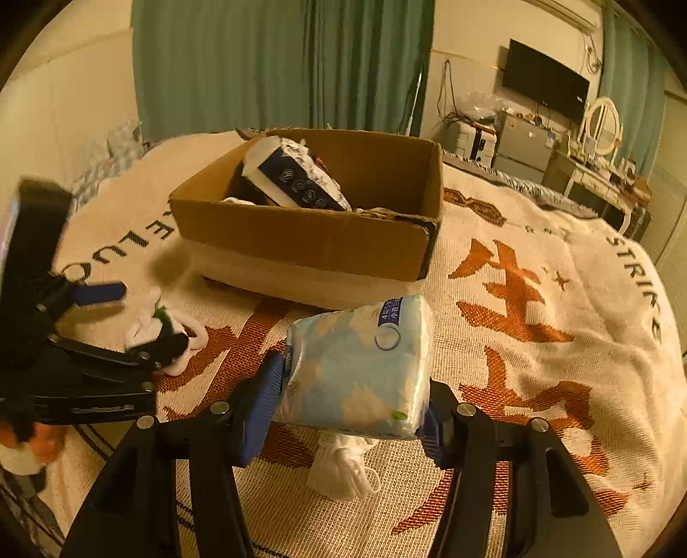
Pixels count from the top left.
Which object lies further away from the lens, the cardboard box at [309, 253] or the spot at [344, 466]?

The cardboard box is deeper.

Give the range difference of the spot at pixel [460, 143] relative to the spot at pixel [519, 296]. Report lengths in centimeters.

My estimate is 109.9 centimeters.

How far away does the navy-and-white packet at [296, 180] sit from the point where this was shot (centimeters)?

The navy-and-white packet at [296, 180] sits about 23.1 centimeters away.

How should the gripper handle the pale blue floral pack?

It should hold the pack by its sides with light, even pressure so that the soft contents are not crushed and the plastic wrapping is not torn.

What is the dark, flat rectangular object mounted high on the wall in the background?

It appears to be a flat-screen television.

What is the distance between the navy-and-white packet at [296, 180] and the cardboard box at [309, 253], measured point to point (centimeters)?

My estimate is 9.7 centimeters.

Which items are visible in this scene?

The scene contains an open cardboard box, soft plastic-wrapped packs, bundled white cords, a patterned woven blanket, green curtains, a television and a dressing table with a mirror.

